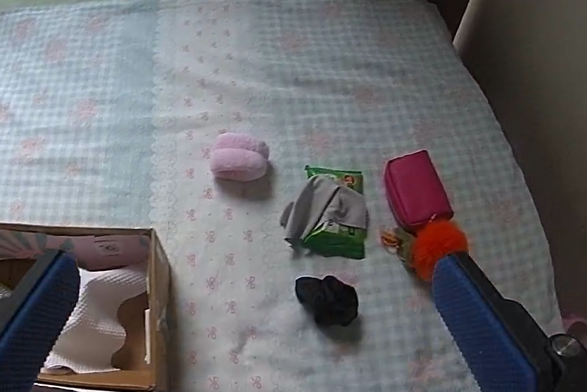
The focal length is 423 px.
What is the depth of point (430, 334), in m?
0.43
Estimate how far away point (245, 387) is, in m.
0.41
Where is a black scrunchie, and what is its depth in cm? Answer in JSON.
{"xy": [328, 300], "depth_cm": 42.9}
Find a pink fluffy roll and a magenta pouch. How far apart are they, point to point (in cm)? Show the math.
Pink fluffy roll: at (238, 154), depth ~ 52.6 cm
Magenta pouch: at (417, 190), depth ~ 49.6 cm
Gap across the image ~ 22.8 cm
Depth gap = 52.6 - 49.6 = 3.0 cm
Straight-line distance = sqrt(gap across the image**2 + depth gap**2) = sqrt(22.8**2 + 3.0**2) = 23.0 cm
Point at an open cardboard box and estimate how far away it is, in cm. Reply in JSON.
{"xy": [160, 287], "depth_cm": 41.7}
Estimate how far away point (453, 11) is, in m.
0.92
